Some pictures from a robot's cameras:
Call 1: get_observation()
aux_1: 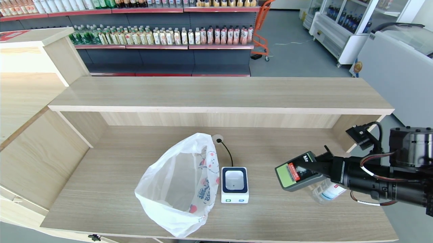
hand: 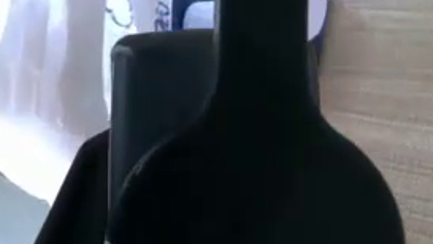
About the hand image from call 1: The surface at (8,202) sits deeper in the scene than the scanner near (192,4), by 164.1 centimeters.
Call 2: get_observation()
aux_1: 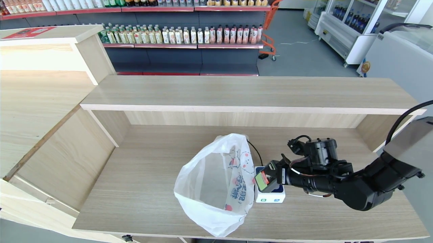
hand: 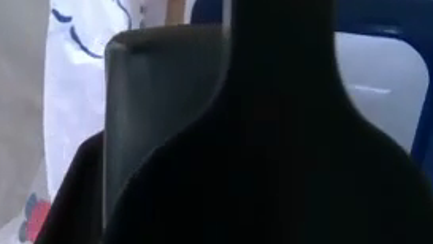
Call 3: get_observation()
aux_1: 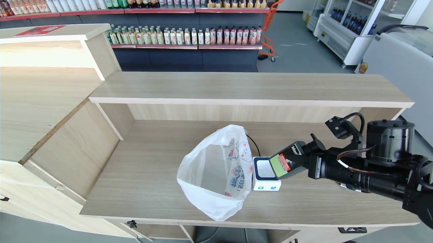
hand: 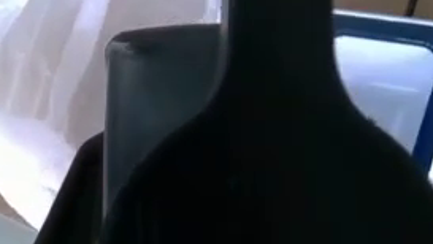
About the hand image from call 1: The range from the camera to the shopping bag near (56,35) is 53.5 centimeters.
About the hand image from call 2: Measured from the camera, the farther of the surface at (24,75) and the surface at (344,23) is the surface at (24,75).
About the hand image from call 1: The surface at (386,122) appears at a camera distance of 34.7 centimeters.
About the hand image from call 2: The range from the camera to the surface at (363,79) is 15.5 centimeters.
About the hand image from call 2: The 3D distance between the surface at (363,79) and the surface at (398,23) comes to 1.7 centimeters.
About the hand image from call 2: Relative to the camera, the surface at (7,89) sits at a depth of 27.8 centimeters.
